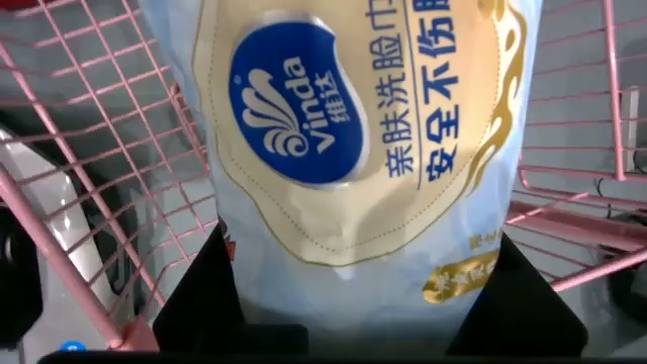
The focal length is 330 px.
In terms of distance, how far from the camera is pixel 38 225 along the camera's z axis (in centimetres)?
15.2

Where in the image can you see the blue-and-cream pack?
[353, 152]

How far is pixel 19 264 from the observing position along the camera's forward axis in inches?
25.42

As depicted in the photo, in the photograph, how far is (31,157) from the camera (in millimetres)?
597

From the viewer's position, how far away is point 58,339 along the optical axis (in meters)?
0.649

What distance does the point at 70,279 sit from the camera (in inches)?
6.39

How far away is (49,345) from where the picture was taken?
25.17 inches

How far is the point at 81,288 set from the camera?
0.164m
